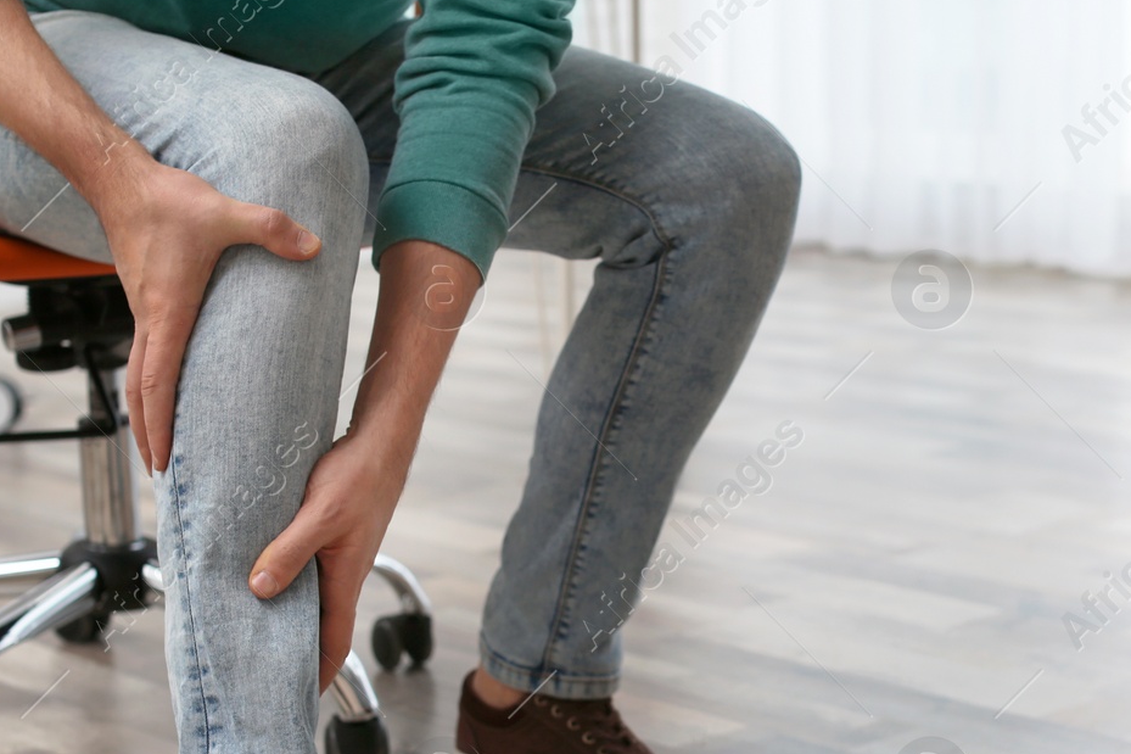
does the chrome chair base at x=59, y=576 sit closer to the lens than the sweater cuff at x=438, y=222 does
Reply YES or NO.
NO
Which one is less deep in the scene, pixel x=583, y=629 or pixel x=256, y=267?
pixel x=256, y=267
Which is at a greater distance from the camera, pixel x=1020, y=653 or pixel x=160, y=212?
pixel x=1020, y=653
